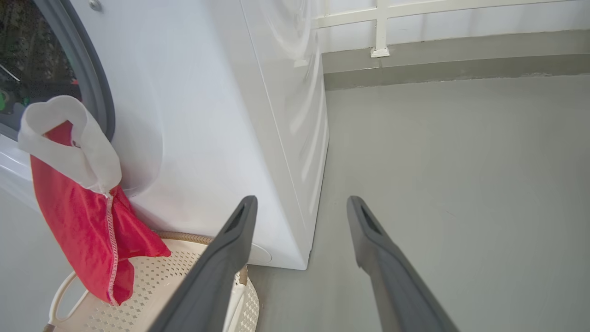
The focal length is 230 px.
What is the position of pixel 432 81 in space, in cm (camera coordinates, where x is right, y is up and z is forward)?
(50.9, 31.1, 80.8)

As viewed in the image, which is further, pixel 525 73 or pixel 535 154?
pixel 525 73

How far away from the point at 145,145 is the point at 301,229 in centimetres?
25.2

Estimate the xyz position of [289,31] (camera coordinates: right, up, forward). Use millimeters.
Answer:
(-5, 172, 284)

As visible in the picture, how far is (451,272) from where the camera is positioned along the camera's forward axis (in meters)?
0.376

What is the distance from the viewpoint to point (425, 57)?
2.698 ft

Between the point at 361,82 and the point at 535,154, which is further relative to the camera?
the point at 361,82

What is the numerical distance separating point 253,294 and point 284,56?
1.155 ft

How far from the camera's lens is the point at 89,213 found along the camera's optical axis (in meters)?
0.303

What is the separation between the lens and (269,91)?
22.9cm

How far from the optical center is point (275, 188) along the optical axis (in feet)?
0.839

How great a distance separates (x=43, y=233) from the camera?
0.671 m

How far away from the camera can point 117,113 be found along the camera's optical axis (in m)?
0.242

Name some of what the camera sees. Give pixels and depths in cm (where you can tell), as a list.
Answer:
- clothes [78,207]: 30.2 cm
- basket [138,286]
- washing machine [207,115]: 19.4 cm

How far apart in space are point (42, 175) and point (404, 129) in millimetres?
768

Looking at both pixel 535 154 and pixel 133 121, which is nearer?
pixel 133 121

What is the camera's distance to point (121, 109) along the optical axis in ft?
0.770

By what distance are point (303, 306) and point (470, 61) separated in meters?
0.916
